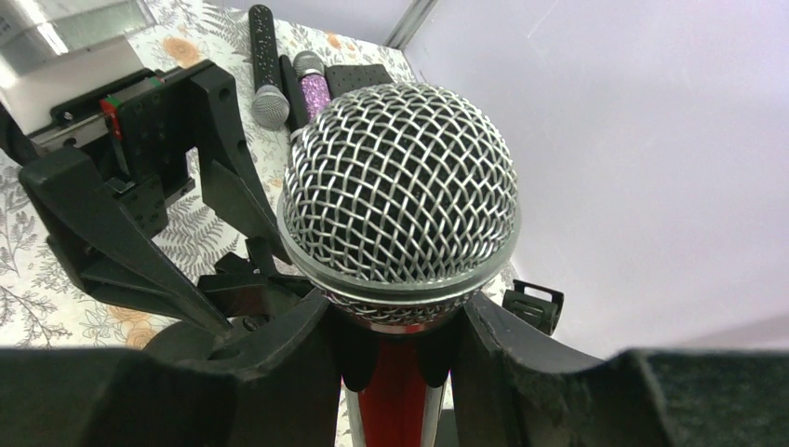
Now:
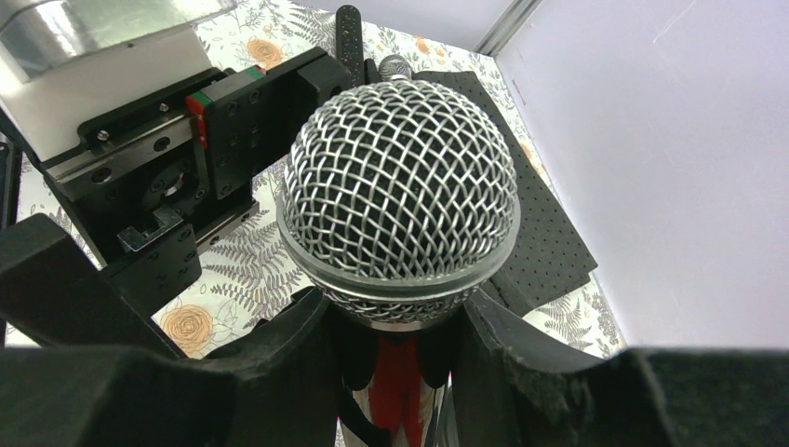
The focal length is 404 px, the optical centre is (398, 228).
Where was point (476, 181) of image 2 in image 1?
moved
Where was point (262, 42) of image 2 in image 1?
[178, 40]
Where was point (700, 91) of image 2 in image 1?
[563, 78]
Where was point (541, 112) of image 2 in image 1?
hidden
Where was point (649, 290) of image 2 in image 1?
[539, 245]
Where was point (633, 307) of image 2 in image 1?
[528, 261]
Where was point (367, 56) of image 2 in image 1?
[281, 52]
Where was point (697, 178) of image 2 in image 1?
[566, 149]
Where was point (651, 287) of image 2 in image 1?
[541, 242]
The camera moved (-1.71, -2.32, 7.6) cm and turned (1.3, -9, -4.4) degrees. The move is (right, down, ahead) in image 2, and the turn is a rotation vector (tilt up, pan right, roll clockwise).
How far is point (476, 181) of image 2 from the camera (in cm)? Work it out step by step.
Match in image 1: it moved, so can't triangulate
Depth by eye ≈ 8.2 cm
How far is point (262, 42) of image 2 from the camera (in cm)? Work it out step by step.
Match in image 1: (178, 40)
Lens distortion: small
Corrected for the turn = (178, 40) rotated by (-1.3, 9, 4.4) degrees = (269, 50)
Shift in y = 50 − 42 = 8 px, too small to triangulate
Depth by eye ≈ 52.7 cm
